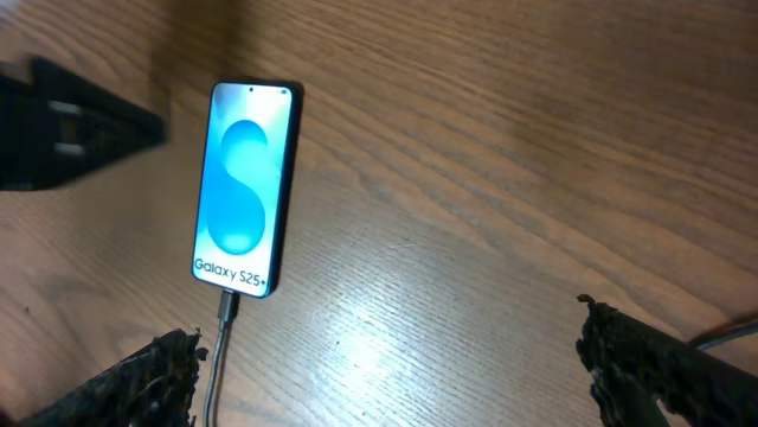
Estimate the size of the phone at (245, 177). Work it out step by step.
Actual size ≈ 15.7 cm
Opposite edges: (230, 288), (259, 80)
Size in the image = √((259 − 230)² + (288 − 80)²) = 210 px
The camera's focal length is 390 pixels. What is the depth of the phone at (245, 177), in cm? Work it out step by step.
Depth = focal length × actual size / size in the image = 390 × 15.7 / 210 = 29.2 cm
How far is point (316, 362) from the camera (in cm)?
28.4
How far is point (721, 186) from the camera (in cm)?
20.5
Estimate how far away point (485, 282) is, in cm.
24.5
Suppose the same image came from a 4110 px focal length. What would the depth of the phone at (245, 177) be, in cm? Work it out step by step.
Depth = focal length × actual size / size in the image = 4110 × 15.7 / 210 = 307.3 cm
